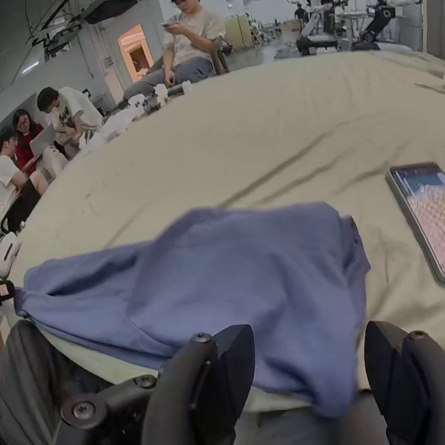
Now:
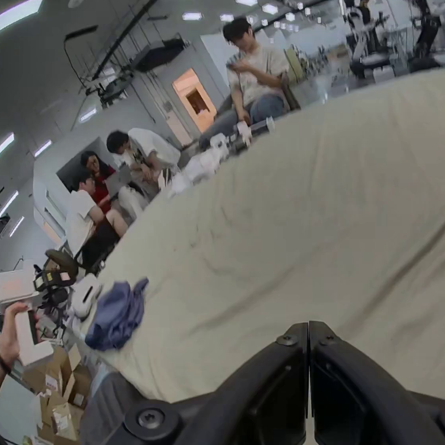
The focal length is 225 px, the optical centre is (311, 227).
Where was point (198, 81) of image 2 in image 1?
[143, 38]
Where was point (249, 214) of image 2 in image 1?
[134, 166]
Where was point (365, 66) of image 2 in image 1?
[311, 44]
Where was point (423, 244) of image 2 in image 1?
[244, 188]
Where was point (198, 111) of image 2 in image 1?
[138, 69]
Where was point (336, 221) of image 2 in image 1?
[188, 170]
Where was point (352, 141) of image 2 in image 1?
[239, 104]
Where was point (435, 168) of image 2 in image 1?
[292, 127]
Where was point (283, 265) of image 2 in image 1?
[139, 207]
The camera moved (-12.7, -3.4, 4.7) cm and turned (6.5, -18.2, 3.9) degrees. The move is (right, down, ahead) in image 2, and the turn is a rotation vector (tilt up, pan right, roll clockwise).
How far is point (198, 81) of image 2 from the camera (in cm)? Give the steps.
In image 1: (143, 38)
Lens distortion: too large to triangulate
Depth by eye ~ 575.7 cm
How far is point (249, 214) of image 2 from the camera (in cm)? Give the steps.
In image 1: (134, 166)
Lens distortion: too large to triangulate
Depth by eye ~ 45.1 cm
